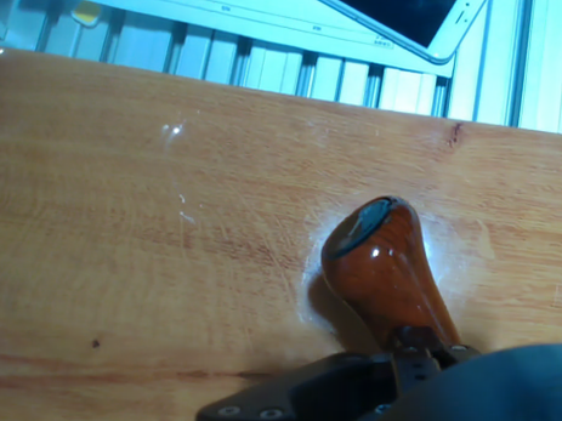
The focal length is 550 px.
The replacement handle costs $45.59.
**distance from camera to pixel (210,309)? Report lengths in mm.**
About 339 mm

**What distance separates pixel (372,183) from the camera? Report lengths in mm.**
About 344 mm

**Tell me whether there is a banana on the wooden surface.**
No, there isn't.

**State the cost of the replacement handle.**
The replacement handle costs $45.59.

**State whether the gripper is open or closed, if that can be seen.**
It isn't clear from this view whether the gripper is open or closed.

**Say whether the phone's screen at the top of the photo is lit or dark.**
Dark

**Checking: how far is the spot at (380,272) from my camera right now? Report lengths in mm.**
About 202 mm

